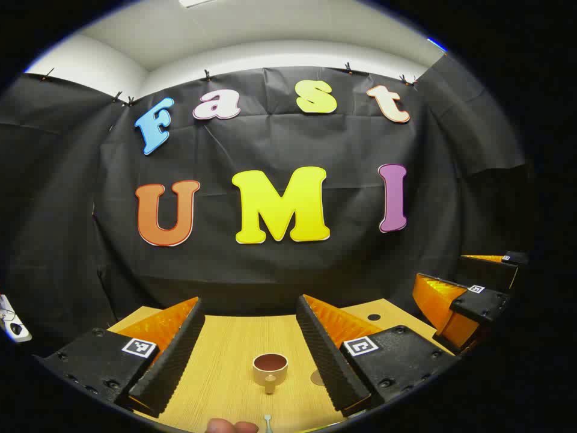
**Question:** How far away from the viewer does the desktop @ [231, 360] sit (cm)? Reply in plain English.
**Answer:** The range from the camera to the desktop @ [231, 360] is 33.5 cm.

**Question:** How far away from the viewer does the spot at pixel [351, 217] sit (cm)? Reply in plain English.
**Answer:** The range from the camera to the spot at pixel [351, 217] is 66.8 cm.

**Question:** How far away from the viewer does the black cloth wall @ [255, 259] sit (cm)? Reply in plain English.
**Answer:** The range from the camera to the black cloth wall @ [255, 259] is 61.0 cm.

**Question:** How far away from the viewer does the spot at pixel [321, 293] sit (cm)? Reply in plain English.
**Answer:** The range from the camera to the spot at pixel [321, 293] is 64.9 cm.

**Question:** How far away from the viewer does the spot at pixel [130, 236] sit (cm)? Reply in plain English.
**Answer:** The range from the camera to the spot at pixel [130, 236] is 54.7 cm.

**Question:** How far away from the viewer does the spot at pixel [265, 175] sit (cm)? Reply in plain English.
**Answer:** The range from the camera to the spot at pixel [265, 175] is 62.4 cm.

